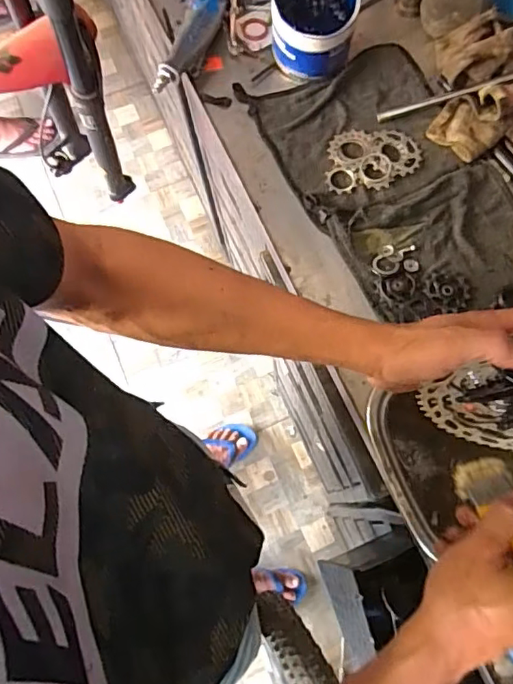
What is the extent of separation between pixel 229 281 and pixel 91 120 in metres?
0.640

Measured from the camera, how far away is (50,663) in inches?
8.79

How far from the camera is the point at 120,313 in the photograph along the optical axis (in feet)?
1.369

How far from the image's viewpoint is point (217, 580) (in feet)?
1.254

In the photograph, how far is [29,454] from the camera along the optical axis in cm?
25.1

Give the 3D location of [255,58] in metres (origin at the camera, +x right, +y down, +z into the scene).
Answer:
(0.004, -0.371, 0.715)

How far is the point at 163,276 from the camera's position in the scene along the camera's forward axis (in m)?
0.410

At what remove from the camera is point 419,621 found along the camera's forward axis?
1.152ft

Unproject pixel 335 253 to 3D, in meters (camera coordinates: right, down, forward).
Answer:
(0.097, -0.105, 0.633)

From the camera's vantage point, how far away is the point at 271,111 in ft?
2.275

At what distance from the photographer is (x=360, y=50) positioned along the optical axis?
2.339 feet

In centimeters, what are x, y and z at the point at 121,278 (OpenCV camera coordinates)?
(-9.5, -4.7, 40.5)

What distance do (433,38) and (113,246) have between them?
0.548 metres

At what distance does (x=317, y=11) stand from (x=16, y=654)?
0.716 m

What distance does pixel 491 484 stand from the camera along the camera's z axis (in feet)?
1.443

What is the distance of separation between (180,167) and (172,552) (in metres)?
1.460

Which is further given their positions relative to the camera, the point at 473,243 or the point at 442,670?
the point at 473,243

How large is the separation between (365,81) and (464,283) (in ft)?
0.966

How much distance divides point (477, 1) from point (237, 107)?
12.59 inches
